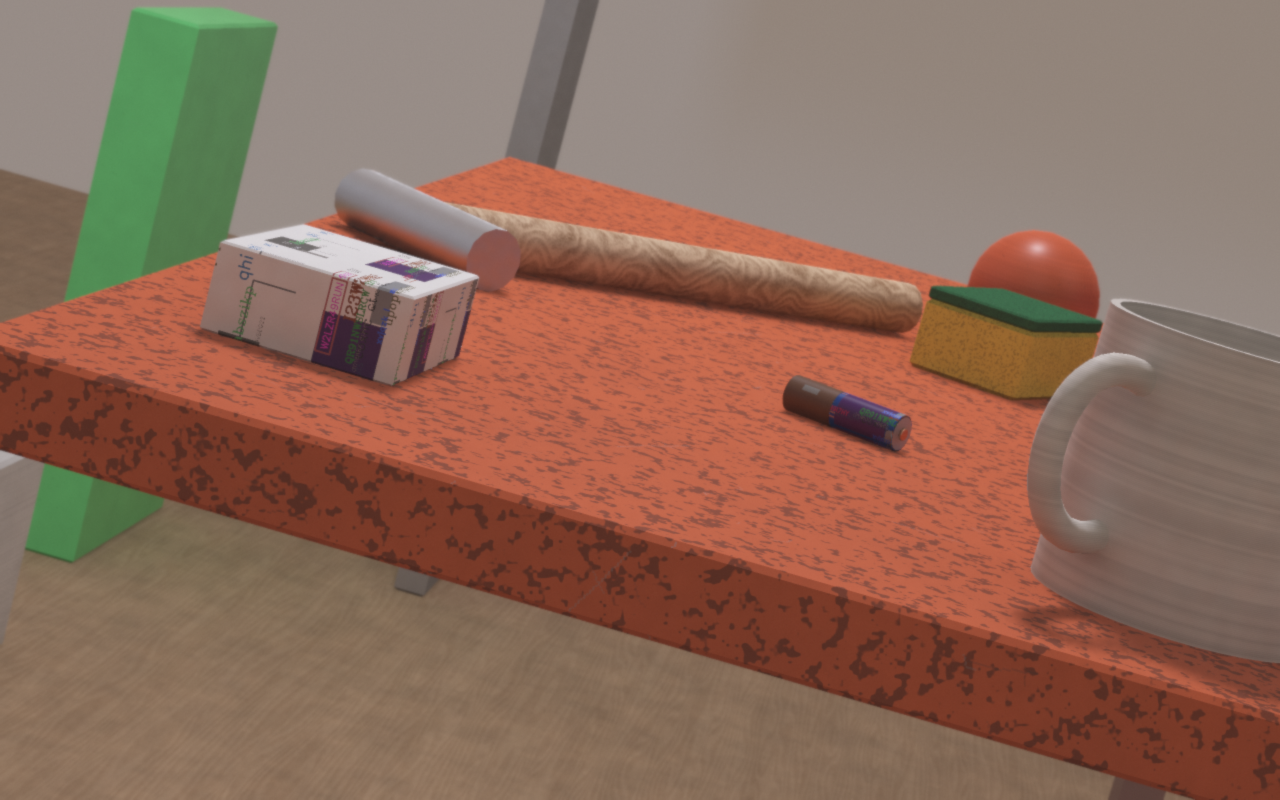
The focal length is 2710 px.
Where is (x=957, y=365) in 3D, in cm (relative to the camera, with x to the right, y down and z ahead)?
(14.4, -1.6, 123.3)

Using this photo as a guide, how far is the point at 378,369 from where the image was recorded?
87.1cm

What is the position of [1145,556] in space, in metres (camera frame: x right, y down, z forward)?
(0.151, 0.047, 0.809)

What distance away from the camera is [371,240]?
118.2cm

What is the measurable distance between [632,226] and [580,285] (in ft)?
0.950

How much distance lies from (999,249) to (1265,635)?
0.557 metres

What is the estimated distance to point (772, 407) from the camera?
1.030 m

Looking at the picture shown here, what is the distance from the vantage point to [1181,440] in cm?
80.3

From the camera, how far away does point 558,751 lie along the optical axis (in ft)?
9.367

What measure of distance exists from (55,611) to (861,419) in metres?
2.001

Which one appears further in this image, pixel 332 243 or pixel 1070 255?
pixel 1070 255

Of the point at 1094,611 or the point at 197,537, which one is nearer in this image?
the point at 1094,611

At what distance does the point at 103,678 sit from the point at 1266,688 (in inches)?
80.95

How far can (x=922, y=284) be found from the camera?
1609mm

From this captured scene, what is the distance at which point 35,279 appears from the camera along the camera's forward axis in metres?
4.645

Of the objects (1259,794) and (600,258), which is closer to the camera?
(1259,794)

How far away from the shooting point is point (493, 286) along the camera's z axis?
44.40 inches
